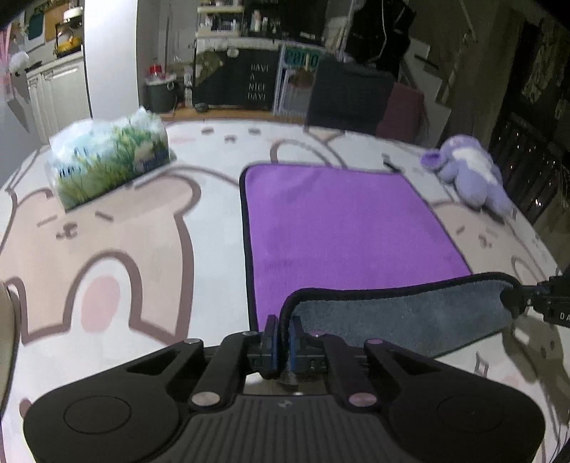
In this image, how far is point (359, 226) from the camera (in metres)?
0.313

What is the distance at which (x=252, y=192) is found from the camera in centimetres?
32.3

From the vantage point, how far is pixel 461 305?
0.634 ft

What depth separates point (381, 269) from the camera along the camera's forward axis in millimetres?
275

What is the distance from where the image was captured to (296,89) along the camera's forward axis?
1.640m

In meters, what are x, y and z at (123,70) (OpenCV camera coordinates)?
(-1.133, -1.336, 1.253)

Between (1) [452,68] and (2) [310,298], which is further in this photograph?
(1) [452,68]

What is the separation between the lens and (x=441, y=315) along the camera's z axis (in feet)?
0.629

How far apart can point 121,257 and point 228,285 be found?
0.120 m

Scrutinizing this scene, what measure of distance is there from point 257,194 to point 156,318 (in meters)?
0.189

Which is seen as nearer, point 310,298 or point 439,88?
point 310,298

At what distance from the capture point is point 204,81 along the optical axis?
5.133ft

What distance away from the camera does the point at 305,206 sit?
0.319 m

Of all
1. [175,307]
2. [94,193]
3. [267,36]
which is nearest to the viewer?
[175,307]

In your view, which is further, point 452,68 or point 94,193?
point 452,68

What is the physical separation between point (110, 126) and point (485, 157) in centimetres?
70.1

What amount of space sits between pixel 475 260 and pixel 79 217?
1.802 ft

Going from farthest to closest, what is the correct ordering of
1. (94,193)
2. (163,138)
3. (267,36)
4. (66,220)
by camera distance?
1. (267,36)
2. (163,138)
3. (94,193)
4. (66,220)

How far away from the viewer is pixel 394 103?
61.01 inches

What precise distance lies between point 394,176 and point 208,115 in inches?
68.91

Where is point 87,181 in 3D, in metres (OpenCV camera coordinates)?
(-0.249, -0.100, 0.258)

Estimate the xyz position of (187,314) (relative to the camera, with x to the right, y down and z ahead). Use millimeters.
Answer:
(-82, 46, 214)

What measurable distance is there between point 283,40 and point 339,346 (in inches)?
80.11
